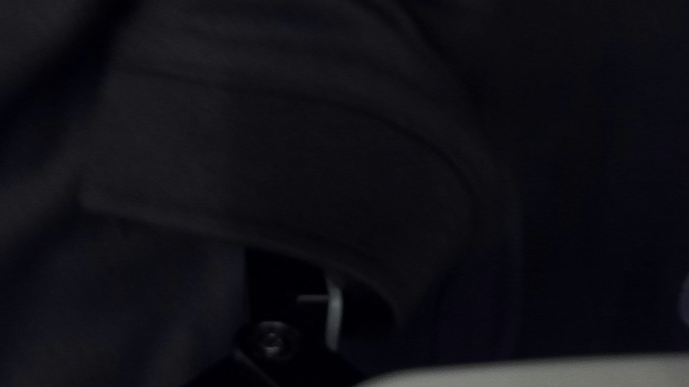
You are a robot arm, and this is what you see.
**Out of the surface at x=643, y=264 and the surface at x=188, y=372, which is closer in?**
That's the surface at x=188, y=372.

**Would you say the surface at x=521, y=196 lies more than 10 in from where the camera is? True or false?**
False

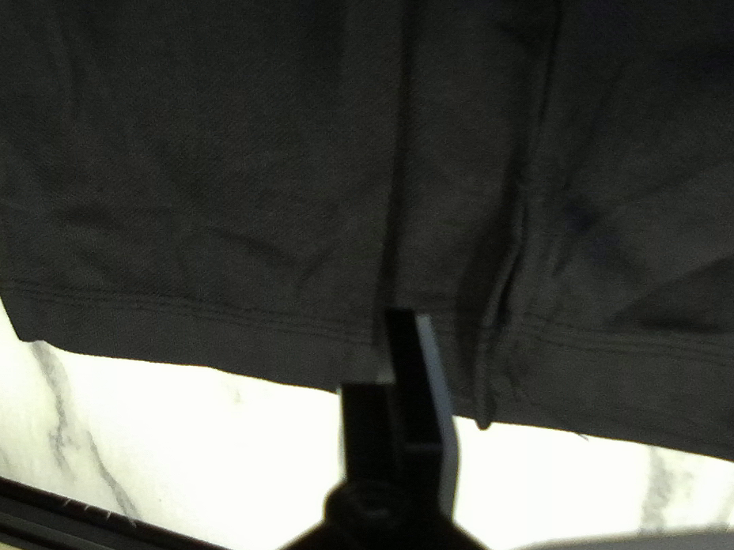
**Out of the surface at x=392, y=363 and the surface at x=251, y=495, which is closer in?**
That's the surface at x=392, y=363.

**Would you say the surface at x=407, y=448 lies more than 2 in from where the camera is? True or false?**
True

